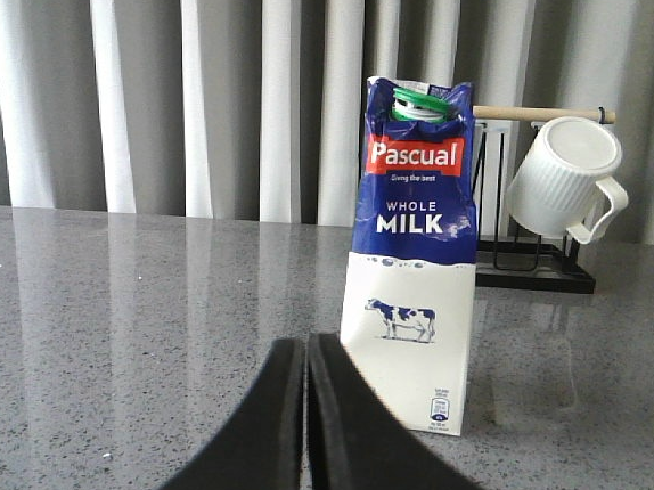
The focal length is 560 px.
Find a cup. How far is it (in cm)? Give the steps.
Location: (562, 179)
Endpoints: (545, 236), (604, 129)
Apparent size = √((604 − 545)² + (236 − 129)²) = 122 px
Real size ≈ 11.5 cm
Distance = focal length × real size ÷ apparent size = 560 × 11.5 ÷ 122 = 52.8 cm
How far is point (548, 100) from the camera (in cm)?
73.5
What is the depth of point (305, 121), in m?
0.763
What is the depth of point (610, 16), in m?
0.668
